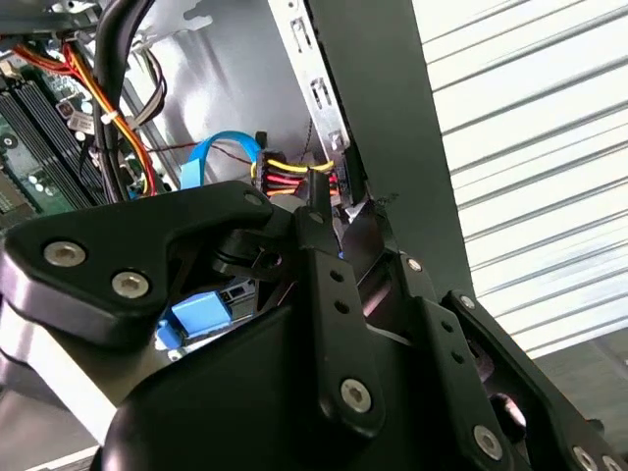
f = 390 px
Input: Which one is closer up, pixel <386, 145> or pixel <430, 48>? Tell me briefly.
Output: Pixel <386, 145> sits closer.
Input: Which one is closer up, pixel <402, 199> or pixel <104, 183>? Tell me briefly.
Output: Pixel <402, 199> sits closer.
Input: Which one is closer up, pixel <94, 192> or pixel <204, 243>? Tell me briefly.
Output: Pixel <204, 243> sits closer.
Input: Give me the range from the camera to pixel <48, 113>. Tell me briefly.
Output: 28.1 cm.
